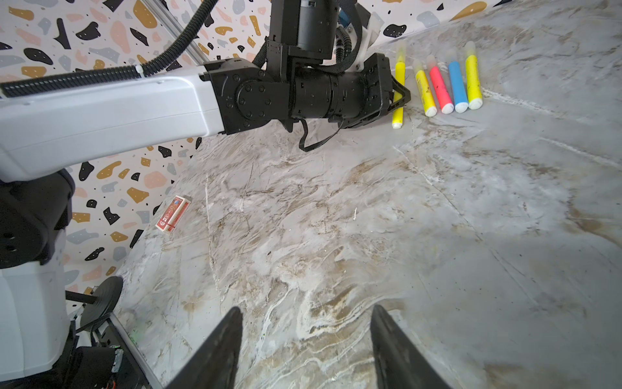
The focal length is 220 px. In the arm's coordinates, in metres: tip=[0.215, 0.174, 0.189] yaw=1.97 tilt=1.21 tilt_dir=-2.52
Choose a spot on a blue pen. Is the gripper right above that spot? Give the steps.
Blue pen: at (461, 101)
Spot straight below the gripper: (393, 352)
Error right in the picture ≈ 0.161 m
Error up in the picture ≈ 0.256 m
Picture right, in the arm's axes = (cos(yaw), sin(yaw)) = (cos(1.97), sin(1.97)) = (-0.389, 0.921)
Picture up, in the arm's axes = (-sin(yaw), cos(yaw)) = (-0.921, -0.389)
Move = error right · picture right + error up · picture up = 0.161 · (-0.389, 0.921) + 0.256 · (-0.921, -0.389) = (-0.298, 0.049) m
Goal = tip + move = (0.215, 0.174) + (-0.298, 0.049) = (-0.083, 0.223) m
Distance to move = √((-0.298)² + 0.049²) = 0.302 m
Lined up (within 0.02 m)? 0.302 ≥ 0.02, so no
